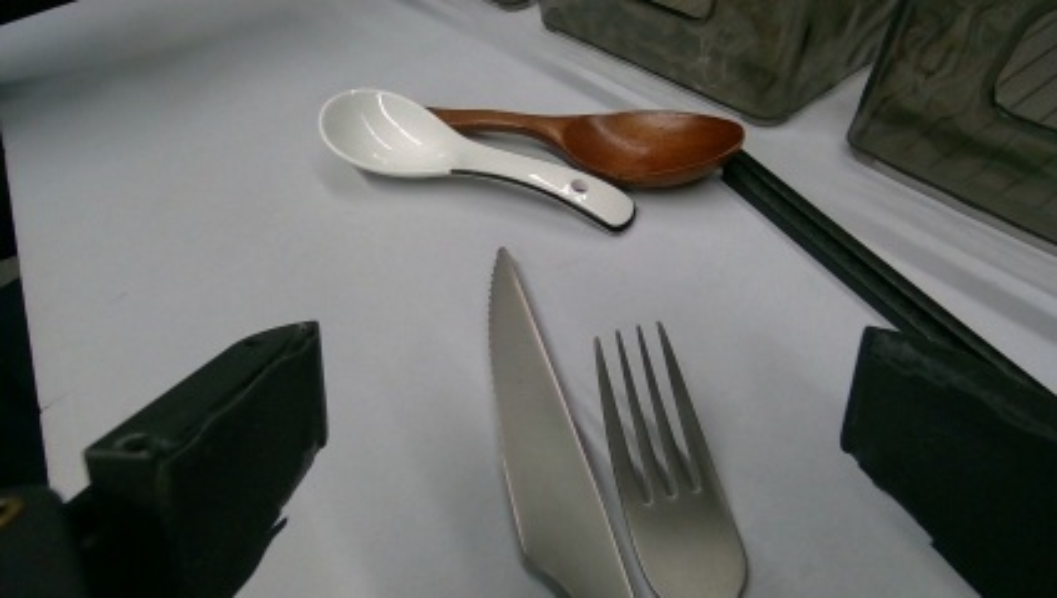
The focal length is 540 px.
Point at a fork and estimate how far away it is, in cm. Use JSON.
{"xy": [676, 512], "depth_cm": 12.5}
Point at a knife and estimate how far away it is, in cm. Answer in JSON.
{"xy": [559, 514], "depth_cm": 12.6}
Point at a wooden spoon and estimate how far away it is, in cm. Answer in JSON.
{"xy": [646, 148], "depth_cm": 19.1}
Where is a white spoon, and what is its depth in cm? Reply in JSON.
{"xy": [380, 130], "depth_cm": 22.3}
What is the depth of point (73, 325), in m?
0.20
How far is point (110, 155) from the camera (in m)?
0.27
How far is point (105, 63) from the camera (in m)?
0.34
